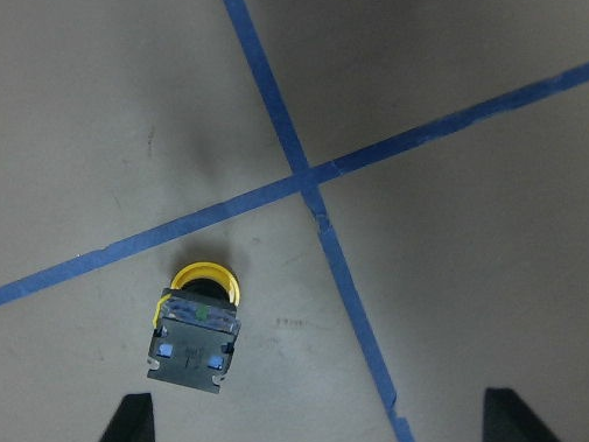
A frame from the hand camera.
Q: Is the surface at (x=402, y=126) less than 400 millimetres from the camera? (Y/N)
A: Y
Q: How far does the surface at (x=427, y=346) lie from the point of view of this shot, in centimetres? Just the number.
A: 32.7
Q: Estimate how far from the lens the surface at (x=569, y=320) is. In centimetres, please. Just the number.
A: 33.1
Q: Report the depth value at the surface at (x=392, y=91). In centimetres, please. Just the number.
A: 29.2
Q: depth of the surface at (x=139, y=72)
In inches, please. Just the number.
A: 11.0
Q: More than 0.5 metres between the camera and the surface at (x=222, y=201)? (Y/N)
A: N
